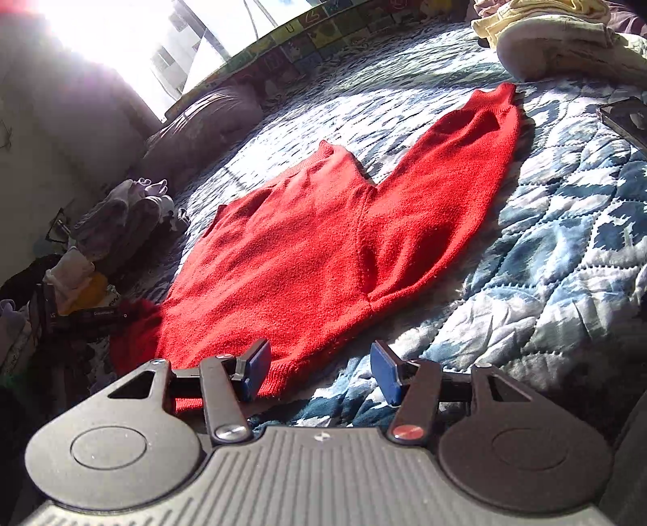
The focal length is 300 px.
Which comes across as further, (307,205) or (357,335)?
(307,205)

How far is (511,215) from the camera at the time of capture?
0.569ft

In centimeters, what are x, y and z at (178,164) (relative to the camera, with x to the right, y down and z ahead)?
(-67.3, -52.2, 126.3)

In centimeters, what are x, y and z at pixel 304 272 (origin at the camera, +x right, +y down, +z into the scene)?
(-1.3, -0.1, 25.9)

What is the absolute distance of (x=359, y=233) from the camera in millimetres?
245

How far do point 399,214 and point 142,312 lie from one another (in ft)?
1.285

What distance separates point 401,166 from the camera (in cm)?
27.8

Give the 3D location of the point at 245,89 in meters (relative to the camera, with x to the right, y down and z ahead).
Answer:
(-0.432, -1.070, 1.475)

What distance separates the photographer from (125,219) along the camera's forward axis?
554mm

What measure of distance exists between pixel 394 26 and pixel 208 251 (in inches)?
71.38

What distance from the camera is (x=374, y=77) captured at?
725 mm

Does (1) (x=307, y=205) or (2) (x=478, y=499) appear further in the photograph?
(1) (x=307, y=205)

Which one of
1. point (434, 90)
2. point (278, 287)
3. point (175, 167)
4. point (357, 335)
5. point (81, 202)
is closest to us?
point (357, 335)

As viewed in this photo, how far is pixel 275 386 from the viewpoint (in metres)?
0.191

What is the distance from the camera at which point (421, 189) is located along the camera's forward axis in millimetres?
236

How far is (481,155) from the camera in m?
0.221

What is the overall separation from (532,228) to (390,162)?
19.1 centimetres

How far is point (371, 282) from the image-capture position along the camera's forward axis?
0.213 meters

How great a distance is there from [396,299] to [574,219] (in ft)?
0.438

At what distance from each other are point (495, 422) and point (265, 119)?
1.378 m

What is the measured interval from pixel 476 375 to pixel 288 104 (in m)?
1.428

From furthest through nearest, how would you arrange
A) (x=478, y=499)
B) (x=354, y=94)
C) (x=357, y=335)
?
(x=354, y=94)
(x=357, y=335)
(x=478, y=499)

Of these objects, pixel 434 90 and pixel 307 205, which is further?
pixel 434 90
